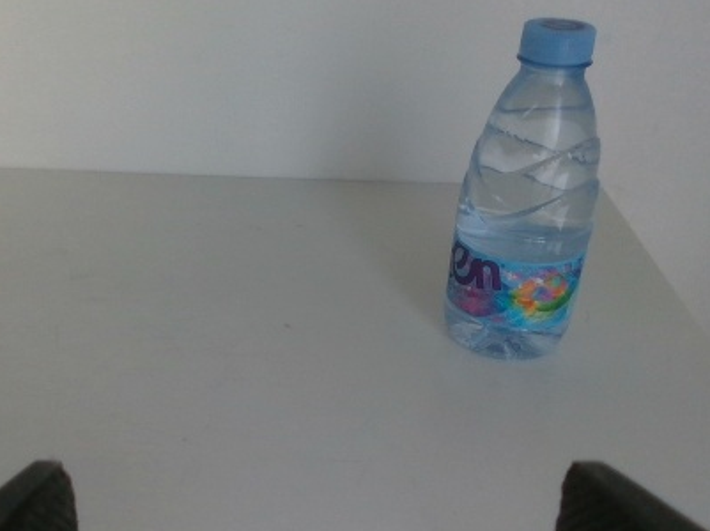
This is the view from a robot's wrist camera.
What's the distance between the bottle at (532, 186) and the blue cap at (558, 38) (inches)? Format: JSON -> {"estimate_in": 2.7}
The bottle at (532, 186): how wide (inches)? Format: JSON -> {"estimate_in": 2.5}
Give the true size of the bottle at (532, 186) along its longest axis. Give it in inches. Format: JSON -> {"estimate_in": 6.7}
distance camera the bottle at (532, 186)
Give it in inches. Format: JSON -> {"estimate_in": 14.9}
